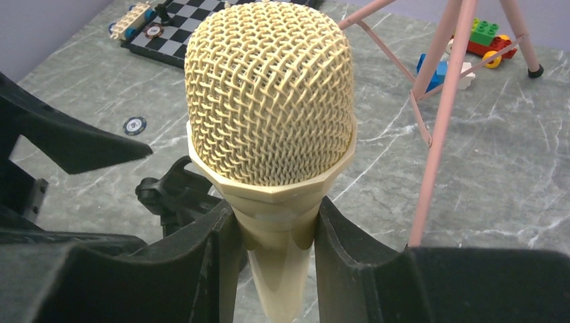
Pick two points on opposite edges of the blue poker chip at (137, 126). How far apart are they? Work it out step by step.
Physical span ≈ 4.2 cm
Opposite edges: (123, 126), (146, 126)
Span in pixels = 146 - 123 = 23 px
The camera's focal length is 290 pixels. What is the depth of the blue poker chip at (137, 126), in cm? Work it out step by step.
Distance from the camera = focal length × physical span / span in pixels = 290 × 4.2 / 23 = 53.0 cm
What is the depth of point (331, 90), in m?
0.073
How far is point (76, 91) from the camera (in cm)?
56.0
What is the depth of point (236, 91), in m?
0.070
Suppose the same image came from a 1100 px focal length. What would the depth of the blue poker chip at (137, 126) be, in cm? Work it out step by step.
Distance from the camera = focal length × physical span / span in pixels = 1100 × 4.2 / 23 = 200.9 cm
